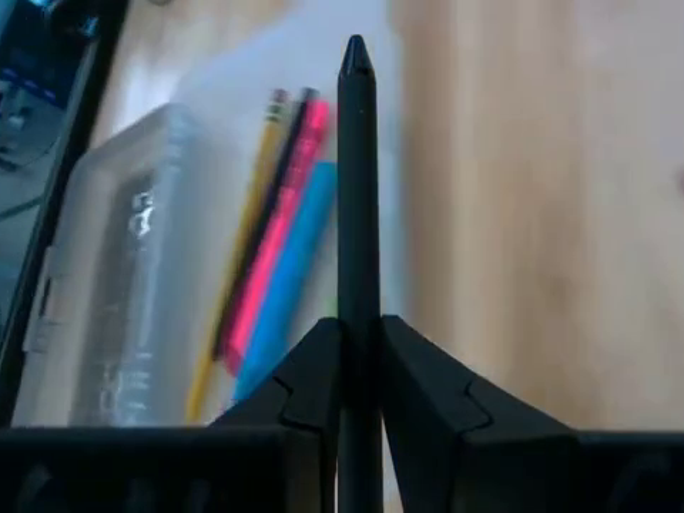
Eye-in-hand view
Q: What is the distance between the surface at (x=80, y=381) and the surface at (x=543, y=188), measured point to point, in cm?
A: 29.7 cm
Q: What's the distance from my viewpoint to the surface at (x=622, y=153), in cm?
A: 15.3 cm
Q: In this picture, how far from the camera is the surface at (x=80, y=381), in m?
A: 0.296 m
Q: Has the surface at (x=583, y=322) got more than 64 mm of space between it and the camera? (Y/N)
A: Y
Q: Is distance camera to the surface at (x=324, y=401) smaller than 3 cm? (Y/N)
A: N
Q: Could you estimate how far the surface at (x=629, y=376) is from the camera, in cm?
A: 13.4 cm
